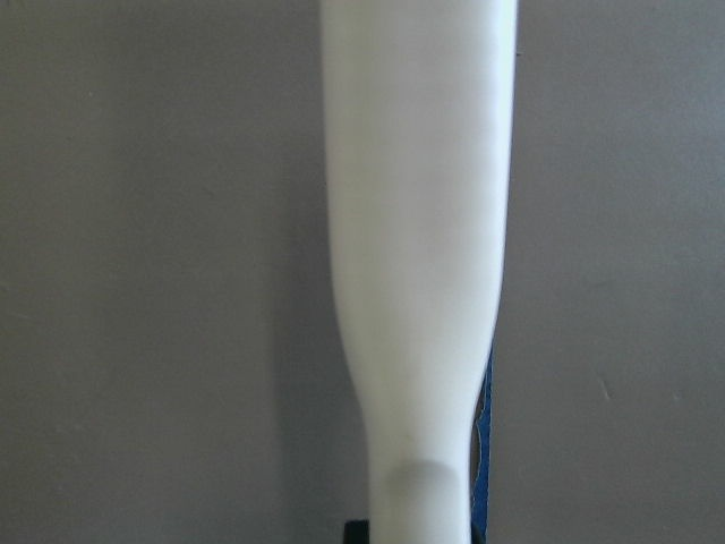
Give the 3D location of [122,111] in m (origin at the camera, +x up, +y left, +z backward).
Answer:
(0.090, 0.136, -0.296)

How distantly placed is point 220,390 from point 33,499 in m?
0.14

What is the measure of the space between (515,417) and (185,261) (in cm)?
22.6

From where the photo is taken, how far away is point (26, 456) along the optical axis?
1.076ft

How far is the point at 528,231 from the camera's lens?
313 mm

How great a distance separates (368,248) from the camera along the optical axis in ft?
0.45

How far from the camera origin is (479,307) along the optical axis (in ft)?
0.46

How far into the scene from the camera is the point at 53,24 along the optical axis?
0.29 metres

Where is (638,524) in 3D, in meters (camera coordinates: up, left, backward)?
(-0.168, -0.181, -0.345)

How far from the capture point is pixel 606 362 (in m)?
0.33

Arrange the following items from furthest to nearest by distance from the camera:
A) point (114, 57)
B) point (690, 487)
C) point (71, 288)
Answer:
1. point (690, 487)
2. point (71, 288)
3. point (114, 57)

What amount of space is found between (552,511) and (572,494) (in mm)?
17

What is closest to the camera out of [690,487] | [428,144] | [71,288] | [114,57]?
[428,144]

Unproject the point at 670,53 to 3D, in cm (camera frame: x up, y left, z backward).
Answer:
(12.4, -17.5, -29.8)

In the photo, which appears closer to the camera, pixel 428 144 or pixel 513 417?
pixel 428 144

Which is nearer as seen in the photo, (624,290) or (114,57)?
(114,57)

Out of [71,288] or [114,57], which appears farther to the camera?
[71,288]

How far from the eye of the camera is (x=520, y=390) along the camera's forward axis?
329 mm

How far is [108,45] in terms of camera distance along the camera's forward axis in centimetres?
29.0

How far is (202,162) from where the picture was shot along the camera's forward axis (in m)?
0.30

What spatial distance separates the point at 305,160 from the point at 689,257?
239 millimetres

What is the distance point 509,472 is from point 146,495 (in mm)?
233

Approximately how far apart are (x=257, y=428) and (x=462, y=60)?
263 mm
